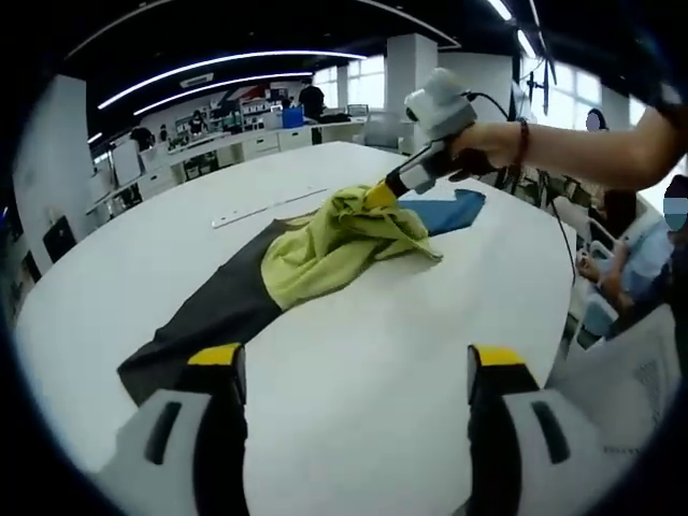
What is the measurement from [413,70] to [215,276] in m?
4.52

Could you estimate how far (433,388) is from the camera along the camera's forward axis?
0.17 metres

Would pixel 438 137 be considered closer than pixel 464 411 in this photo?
No

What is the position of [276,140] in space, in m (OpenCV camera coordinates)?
(-0.806, -1.179, 2.056)

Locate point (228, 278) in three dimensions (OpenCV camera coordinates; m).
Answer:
(-0.181, 0.037, 0.289)

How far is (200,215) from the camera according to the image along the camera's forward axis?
47.5cm

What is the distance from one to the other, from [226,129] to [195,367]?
19.390ft

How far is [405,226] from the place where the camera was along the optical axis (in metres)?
0.32

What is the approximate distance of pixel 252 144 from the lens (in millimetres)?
1923

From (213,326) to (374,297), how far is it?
0.655 feet

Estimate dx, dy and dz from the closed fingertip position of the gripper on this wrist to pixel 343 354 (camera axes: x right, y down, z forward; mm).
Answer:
(-8, 49, 85)

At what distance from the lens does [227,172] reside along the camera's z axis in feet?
2.56

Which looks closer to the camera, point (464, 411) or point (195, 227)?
point (464, 411)

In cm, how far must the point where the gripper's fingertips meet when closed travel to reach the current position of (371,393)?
9.2

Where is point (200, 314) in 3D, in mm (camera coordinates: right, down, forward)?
(-198, 78, 235)

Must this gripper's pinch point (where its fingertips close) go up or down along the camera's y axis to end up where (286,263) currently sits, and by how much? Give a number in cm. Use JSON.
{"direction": "up", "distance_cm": 3.6}

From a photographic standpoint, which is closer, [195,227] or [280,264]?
[280,264]

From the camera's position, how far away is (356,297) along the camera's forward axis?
0.885 feet

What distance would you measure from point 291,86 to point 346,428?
750.3 centimetres

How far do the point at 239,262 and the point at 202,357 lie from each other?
0.26m

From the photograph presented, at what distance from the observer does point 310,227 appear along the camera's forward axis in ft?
1.07

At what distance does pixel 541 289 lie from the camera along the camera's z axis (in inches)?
10.22

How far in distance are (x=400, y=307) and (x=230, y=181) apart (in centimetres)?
71.5

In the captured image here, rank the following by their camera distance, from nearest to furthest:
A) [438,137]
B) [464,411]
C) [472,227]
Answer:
[464,411] → [438,137] → [472,227]

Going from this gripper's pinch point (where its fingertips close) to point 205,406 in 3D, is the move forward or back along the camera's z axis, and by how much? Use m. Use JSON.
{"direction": "back", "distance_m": 0.073}

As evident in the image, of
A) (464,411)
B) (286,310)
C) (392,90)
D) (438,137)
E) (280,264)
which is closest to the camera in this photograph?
(464,411)

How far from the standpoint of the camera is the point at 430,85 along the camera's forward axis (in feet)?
0.62
